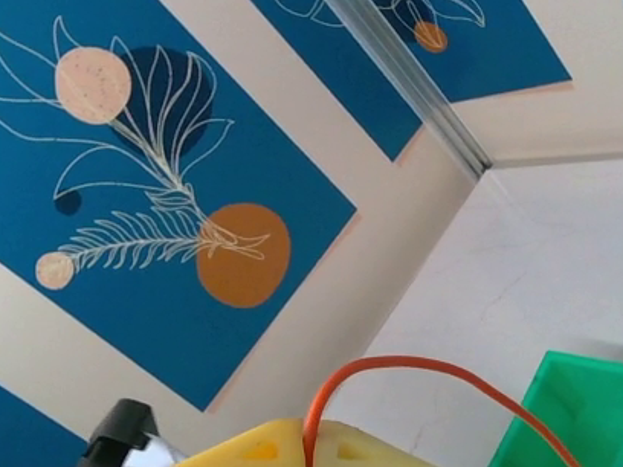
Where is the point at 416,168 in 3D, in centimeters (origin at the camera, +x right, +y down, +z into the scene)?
(18.6, -11.6, 107.6)

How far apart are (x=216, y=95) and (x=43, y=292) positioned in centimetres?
36.9

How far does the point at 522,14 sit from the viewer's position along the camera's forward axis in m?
0.801

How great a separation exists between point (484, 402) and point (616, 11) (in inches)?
19.38

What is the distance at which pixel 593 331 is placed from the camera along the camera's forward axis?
2.273ft

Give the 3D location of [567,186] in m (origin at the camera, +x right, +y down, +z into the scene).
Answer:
(0.381, -0.069, 0.897)

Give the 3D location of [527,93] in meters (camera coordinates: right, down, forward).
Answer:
(0.328, -0.212, 0.915)

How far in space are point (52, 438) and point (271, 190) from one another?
470 mm

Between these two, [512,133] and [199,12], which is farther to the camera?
[512,133]

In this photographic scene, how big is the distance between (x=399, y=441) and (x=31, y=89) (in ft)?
2.165

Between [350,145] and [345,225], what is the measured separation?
13.3 cm

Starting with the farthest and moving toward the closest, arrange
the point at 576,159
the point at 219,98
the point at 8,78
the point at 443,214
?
the point at 443,214, the point at 576,159, the point at 219,98, the point at 8,78

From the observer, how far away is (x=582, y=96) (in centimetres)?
85.3

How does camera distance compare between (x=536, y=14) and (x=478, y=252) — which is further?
(x=478, y=252)

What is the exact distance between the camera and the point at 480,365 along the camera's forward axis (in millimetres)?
775

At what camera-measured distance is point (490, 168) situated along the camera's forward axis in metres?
1.123

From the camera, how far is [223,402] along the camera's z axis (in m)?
0.917

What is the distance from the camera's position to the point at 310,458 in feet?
0.251

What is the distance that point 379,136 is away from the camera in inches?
40.69

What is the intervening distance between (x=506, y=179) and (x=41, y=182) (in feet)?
2.370

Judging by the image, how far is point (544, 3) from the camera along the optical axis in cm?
76.7

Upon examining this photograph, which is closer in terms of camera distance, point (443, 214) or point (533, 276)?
point (533, 276)

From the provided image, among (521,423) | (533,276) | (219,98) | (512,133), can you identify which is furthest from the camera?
(512,133)
